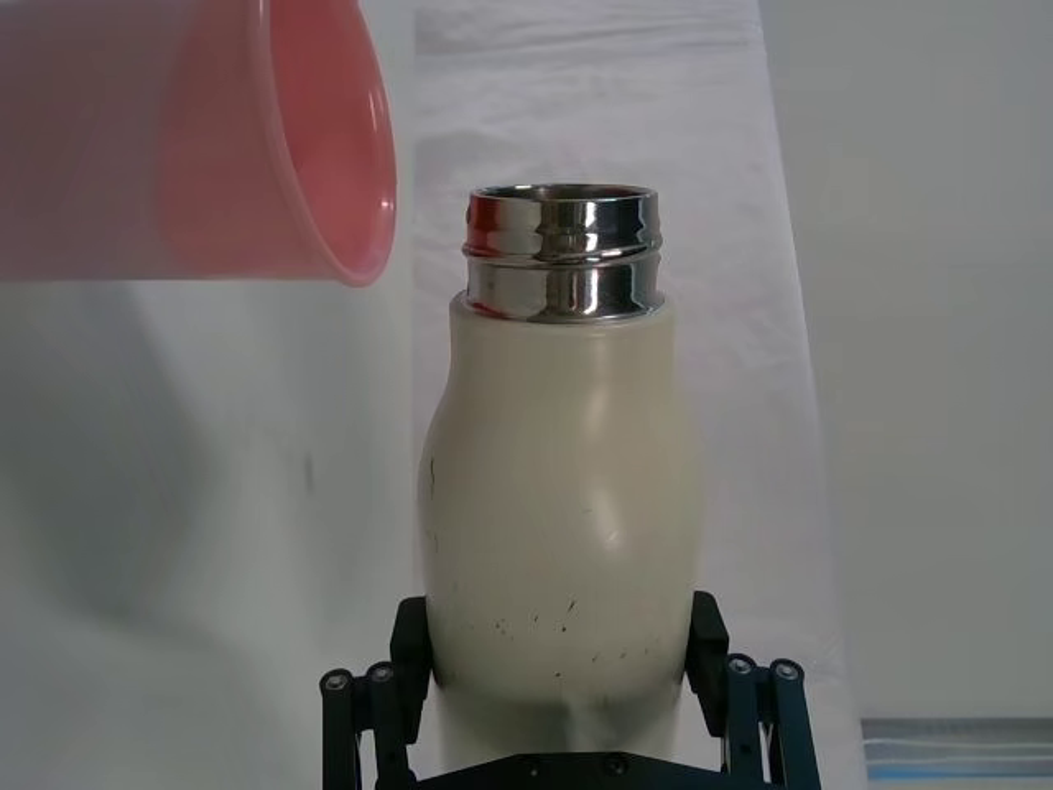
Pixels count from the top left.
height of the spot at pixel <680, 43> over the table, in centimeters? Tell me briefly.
It's 23.5 centimeters up.
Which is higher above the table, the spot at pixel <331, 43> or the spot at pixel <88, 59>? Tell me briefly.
The spot at pixel <331, 43> is higher.
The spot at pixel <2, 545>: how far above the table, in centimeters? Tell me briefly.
It's 0.0 centimeters up.
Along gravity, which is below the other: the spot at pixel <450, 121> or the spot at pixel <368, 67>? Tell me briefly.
The spot at pixel <450, 121> is lower.
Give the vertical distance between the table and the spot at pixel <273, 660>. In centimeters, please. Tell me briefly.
Its height is 0.0 centimeters.
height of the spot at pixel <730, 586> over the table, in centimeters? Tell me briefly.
It's 22.6 centimeters up.
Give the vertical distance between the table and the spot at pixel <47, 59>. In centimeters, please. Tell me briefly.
It's 4.2 centimeters up.
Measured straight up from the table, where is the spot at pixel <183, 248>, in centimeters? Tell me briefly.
It's 5.5 centimeters up.
